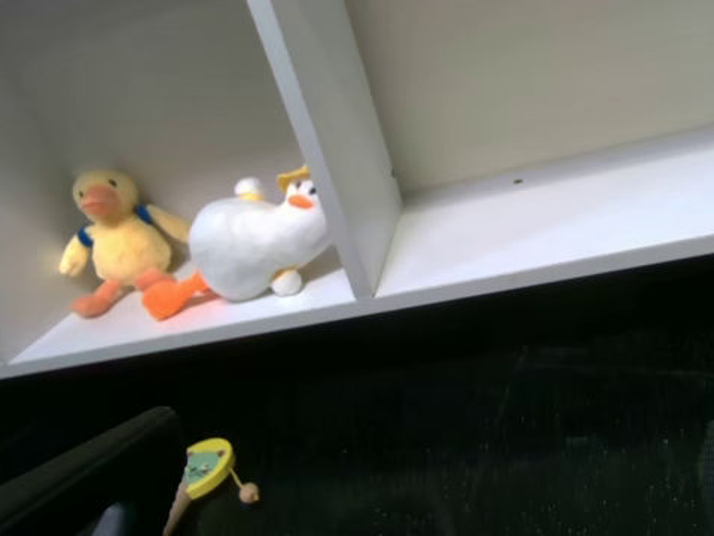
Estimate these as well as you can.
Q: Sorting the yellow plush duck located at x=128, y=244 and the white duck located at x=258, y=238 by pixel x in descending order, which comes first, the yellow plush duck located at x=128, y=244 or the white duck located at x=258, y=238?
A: the white duck
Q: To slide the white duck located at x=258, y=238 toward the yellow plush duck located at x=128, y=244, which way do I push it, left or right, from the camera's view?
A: left
